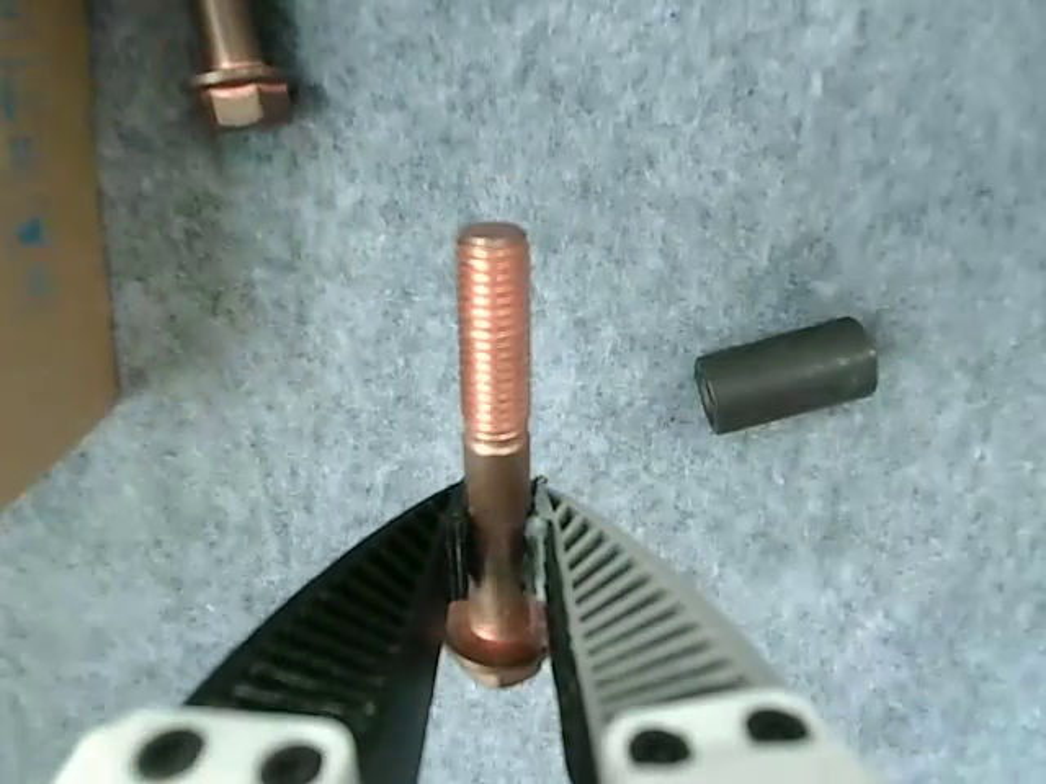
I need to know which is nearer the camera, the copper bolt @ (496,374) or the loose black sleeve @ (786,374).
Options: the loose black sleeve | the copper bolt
the copper bolt
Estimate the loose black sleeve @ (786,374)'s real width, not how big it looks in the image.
0.7in
